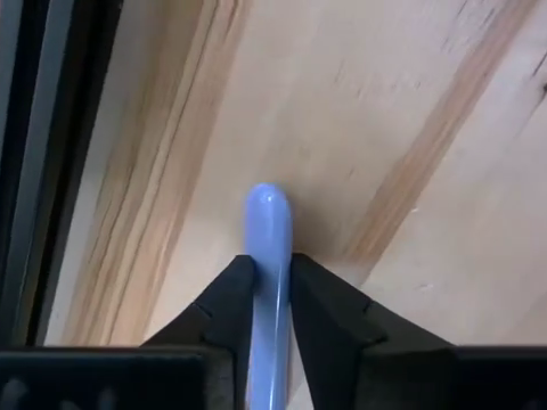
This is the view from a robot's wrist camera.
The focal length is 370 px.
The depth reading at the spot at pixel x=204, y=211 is 0.10 m.
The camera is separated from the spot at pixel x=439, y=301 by 0.10 m.
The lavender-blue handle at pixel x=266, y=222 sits 0.10 m from the camera.
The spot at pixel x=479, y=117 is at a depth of 0.09 m.
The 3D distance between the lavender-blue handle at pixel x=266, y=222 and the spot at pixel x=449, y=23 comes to 0.06 m.
